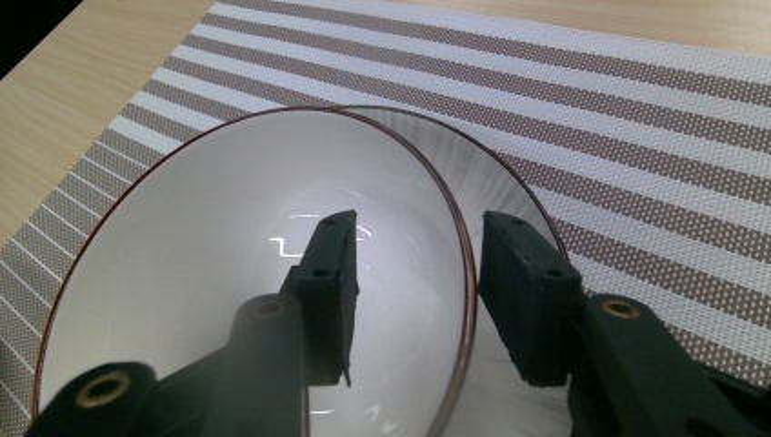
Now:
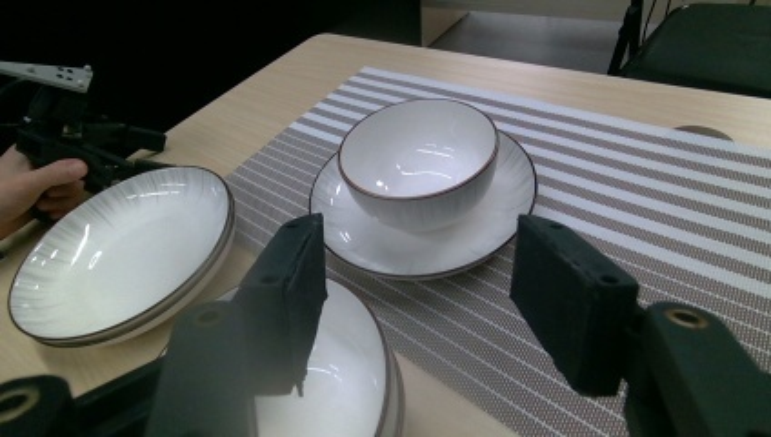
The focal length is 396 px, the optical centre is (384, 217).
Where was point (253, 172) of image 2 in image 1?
[41, 234]
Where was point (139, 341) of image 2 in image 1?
out of view
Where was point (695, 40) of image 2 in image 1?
out of view
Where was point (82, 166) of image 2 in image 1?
out of view
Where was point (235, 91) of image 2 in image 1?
[35, 56]
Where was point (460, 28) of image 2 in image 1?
out of view
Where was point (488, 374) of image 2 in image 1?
out of view
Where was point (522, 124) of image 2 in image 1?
[522, 87]
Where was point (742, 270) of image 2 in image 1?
out of view
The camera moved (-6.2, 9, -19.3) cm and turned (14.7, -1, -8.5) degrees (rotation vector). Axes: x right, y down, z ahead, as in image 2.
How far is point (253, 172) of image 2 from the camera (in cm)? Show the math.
In image 1: (41, 234)
Lens distortion: small
Corrected for the turn = (41, 234) rotated by (-14.7, 1, 8.5) degrees = (37, 285)
Parallax in x = 37 - 253 = -216 px
Pixels from centre = 37 - 384 = -347 px
Depth = (focal length * move right - pixels from centre * move ahead) / parallax = (396 * (-6.2) - (-347) * (-19.3)) / (-216) = (-2455.2 - 6697.1) / (-216) = -9152.3 / (-216) = 42.4 cm
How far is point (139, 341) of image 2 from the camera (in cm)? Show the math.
In image 1: out of view, so can't triangulate
Depth by eye ≈ 30.1 cm
